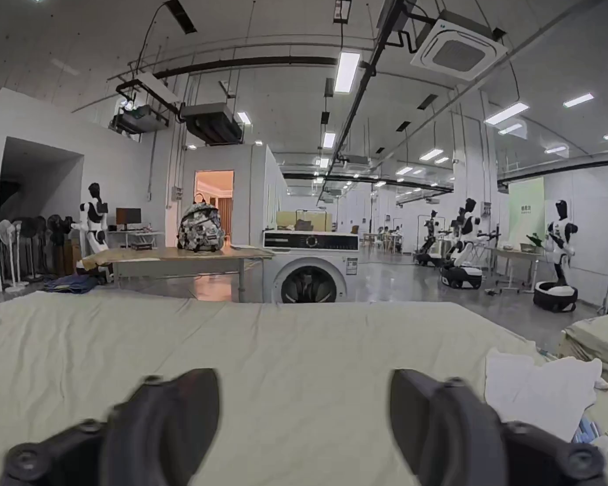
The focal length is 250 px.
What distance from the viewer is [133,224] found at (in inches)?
201.31

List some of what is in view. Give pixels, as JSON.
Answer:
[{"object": "crumpled white garment", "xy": [540, 388]}]

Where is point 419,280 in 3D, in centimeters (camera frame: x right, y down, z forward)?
(220.0, 69.5, 440.1)

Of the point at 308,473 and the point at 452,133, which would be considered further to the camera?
the point at 452,133

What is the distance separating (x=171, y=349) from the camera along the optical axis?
532 millimetres

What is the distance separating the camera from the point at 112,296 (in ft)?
2.82

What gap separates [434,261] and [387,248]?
1559 millimetres

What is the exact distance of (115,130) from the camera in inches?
177.54

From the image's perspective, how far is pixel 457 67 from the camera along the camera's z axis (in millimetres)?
2504

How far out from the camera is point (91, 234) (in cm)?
290.8

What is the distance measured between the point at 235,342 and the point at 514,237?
5.49 meters

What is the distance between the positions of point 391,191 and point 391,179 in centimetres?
42.7

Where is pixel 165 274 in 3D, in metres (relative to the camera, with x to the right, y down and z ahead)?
(-0.687, 0.148, 1.109)

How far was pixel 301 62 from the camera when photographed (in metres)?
3.48

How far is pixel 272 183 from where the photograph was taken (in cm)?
724.7

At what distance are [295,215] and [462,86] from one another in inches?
247.20

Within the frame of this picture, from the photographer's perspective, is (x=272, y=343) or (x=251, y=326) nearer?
(x=272, y=343)

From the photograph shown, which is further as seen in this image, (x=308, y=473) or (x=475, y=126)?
(x=475, y=126)
